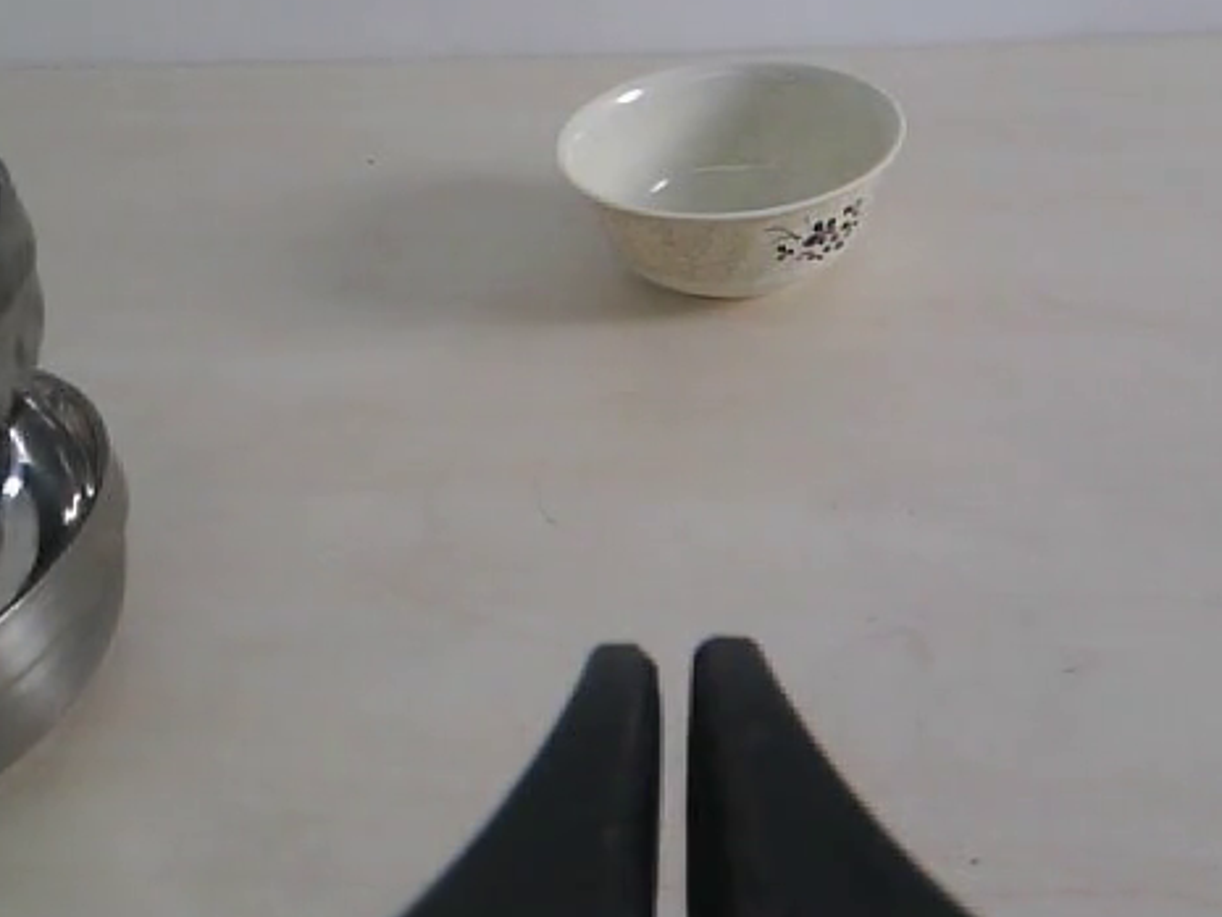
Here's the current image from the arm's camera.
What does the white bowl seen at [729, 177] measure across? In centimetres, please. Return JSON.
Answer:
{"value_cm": 11.0}
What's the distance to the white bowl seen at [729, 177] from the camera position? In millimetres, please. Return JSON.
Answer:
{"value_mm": 525}
